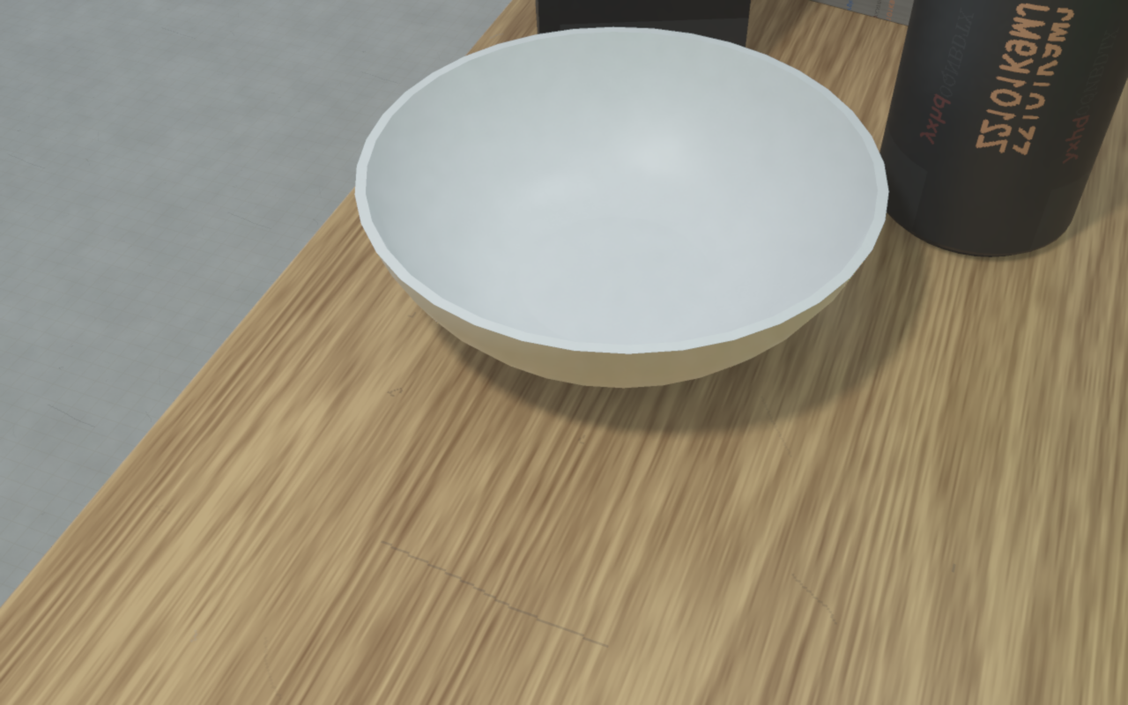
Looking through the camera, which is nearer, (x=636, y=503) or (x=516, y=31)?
(x=636, y=503)

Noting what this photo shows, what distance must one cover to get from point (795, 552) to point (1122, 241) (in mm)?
175

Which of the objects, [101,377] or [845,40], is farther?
[101,377]

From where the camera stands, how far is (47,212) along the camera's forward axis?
138.4 centimetres

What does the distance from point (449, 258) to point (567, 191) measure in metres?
0.056

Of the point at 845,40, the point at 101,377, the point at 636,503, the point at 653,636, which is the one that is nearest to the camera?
the point at 653,636

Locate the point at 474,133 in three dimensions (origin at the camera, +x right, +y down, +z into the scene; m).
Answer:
(-0.029, -0.072, 0.382)

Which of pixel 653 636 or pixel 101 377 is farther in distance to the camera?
pixel 101 377

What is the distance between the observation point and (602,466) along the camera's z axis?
0.320 metres

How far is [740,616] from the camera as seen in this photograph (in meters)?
0.287

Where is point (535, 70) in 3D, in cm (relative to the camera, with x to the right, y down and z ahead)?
(-1.0, -9.4, 38.8)

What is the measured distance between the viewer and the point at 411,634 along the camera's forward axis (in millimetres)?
284

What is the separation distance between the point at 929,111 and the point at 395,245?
166 mm

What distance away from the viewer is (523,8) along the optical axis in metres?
0.493

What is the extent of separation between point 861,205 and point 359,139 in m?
1.218

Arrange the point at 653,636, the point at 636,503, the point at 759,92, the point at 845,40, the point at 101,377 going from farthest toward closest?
1. the point at 101,377
2. the point at 845,40
3. the point at 759,92
4. the point at 636,503
5. the point at 653,636

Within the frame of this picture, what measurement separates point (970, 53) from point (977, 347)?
0.087 metres

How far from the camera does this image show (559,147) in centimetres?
39.5

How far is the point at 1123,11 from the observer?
0.314m

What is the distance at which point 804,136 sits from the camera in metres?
0.368

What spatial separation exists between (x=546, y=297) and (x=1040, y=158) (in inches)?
6.05

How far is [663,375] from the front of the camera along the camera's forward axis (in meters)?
0.298

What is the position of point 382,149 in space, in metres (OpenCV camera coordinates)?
(-0.054, -0.061, 0.349)
